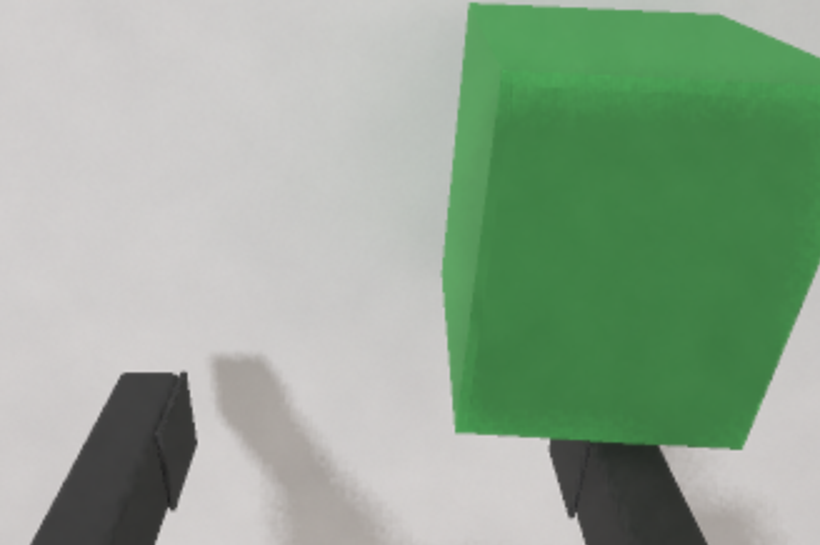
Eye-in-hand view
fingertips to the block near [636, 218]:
1 inch right, 2 inches up, 1 inch back.
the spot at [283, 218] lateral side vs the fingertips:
Left.
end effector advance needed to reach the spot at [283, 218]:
1 inch.
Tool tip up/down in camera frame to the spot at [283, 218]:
Up.
